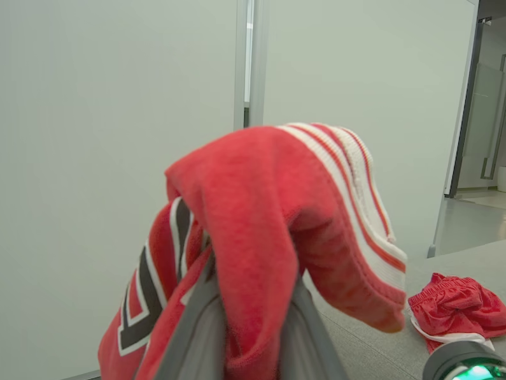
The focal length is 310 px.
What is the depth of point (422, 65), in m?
1.116
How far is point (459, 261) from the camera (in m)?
0.815
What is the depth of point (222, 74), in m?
0.767
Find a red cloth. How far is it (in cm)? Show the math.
Location: (454, 306)
Edge pixels: (462, 332), (464, 278)
Size in the image = √((464 − 462)² + (332 − 278)²) = 54 px
True size ≈ 8.4 cm
Depth = focal length × true size / size in the image = 310 × 8.4 / 54 = 48.2 cm
